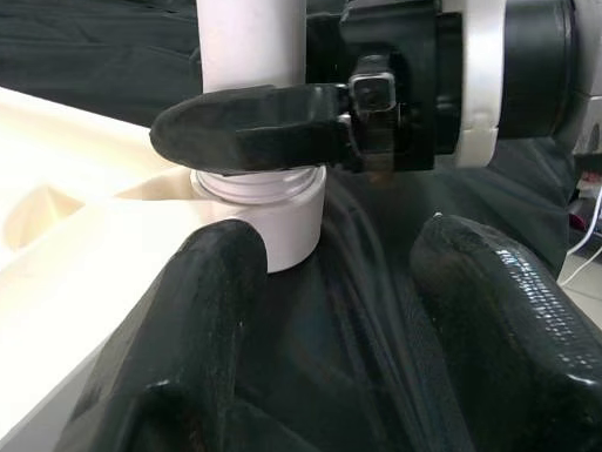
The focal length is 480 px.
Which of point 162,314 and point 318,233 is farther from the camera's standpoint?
point 318,233

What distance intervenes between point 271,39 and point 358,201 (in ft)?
0.303

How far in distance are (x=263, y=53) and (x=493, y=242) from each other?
10.2 cm

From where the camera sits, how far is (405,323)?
0.165 m

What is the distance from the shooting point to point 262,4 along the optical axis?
0.144m

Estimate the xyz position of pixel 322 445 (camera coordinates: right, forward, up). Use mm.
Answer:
(6, 129, -59)

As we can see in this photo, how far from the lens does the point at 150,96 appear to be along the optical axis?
0.314 meters

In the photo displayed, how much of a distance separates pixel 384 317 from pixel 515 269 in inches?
3.93

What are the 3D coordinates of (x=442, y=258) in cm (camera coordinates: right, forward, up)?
(2.5, 8.5, -0.6)

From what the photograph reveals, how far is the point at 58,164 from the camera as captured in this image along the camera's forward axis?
0.214 metres

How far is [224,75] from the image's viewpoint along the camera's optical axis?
0.156 m

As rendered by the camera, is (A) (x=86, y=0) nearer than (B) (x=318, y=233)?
No

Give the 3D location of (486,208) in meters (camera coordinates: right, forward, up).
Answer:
(0.086, 0.220, 0.008)

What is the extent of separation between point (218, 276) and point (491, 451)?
0.047m

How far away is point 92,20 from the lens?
1.389ft

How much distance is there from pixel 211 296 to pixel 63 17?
46.0 cm

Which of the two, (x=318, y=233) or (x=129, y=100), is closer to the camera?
(x=318, y=233)

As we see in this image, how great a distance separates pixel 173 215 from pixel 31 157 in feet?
0.299

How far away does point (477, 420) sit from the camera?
0.073 meters

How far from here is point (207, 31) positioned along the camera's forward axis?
0.506 feet

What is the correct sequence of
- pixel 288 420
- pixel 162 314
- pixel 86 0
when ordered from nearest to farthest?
pixel 162 314, pixel 288 420, pixel 86 0

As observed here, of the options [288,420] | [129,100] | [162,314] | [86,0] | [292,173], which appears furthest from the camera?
[86,0]

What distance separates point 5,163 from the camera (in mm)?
222
